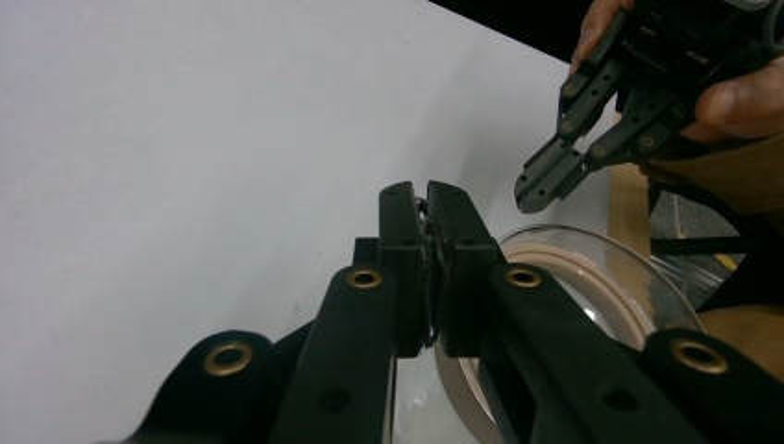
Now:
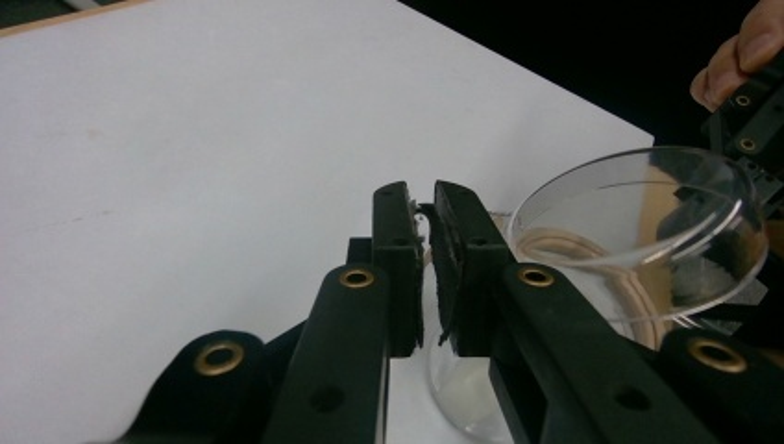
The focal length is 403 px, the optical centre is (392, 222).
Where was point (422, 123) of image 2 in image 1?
[359, 96]
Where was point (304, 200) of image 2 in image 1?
[217, 216]
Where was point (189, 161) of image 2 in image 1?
[57, 185]
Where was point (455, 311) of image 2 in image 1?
on the gripper
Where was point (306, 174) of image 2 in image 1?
[217, 181]
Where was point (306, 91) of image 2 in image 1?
[212, 72]
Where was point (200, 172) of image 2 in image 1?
[74, 198]
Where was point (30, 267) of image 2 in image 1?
out of view
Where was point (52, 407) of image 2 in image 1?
out of view
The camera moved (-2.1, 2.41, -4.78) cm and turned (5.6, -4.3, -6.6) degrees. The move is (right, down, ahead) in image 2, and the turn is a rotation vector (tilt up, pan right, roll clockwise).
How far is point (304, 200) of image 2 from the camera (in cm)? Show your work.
Same point in image 1: (217, 216)
Lens distortion: small
Without the rotation = (217, 216) rotated by (-5.6, 4.3, 6.6) degrees = (251, 237)
Shift in x = 251 - 304 = -53 px
Pixels from centre = 251 - 392 = -141 px
Depth = (focal length * move right - pixels from centre * move ahead) / shift = (403 * (-2.1) - (-141) * (-4.78)) / (-53) = (-846.3 - 673.98) / (-53) = -1520.28 / (-53) = 28.7 cm
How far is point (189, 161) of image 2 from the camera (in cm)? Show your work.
Same point in image 1: (57, 185)
Lens distortion: small
Without the rotation = (57, 185) rotated by (-5.6, 4.3, 6.6) degrees = (111, 191)
Shift in x = 111 - 189 = -78 px
Pixels from centre = 111 - 392 = -281 px
Depth = (focal length * move right - pixels from centre * move ahead) / shift = (403 * (-2.1) - (-281) * (-4.78)) / (-78) = (-846.3 - 1343.18) / (-78) = -2189.48 / (-78) = 28.1 cm
